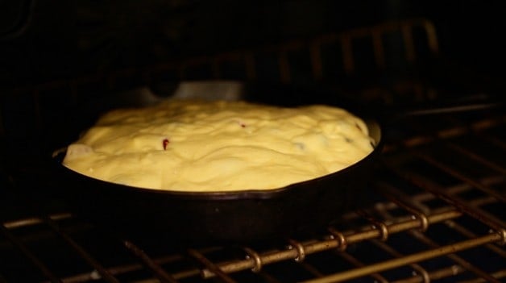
**Question:** Need the skillet rim at <233, 195>'s length.
(A) 0.13 m (B) 0.47 m (C) 0.25 m
**Answer:** C

**Question:** Need the pale yellow cake batter at <218, 146>'s length.
(A) 0.13 m (B) 0.56 m (C) 0.27 m
**Answer:** C

**Question:** Which of the pale yellow cake batter at <218, 146> and the skillet rim at <233, 195> is at the front, depth-wise?
(A) the skillet rim (B) the pale yellow cake batter
**Answer:** A

**Question:** Give the 3D distance separating the pale yellow cake batter at <218, 146> and the cast iron skillet at <230, 207>.
(A) 0.04 m (B) 0.07 m (C) 0.11 m (D) 0.19 m
**Answer:** C

**Question:** Looking at this photo, what's the depth of the cast iron skillet at <230, 207>?
(A) 0.41 m (B) 0.80 m
**Answer:** B

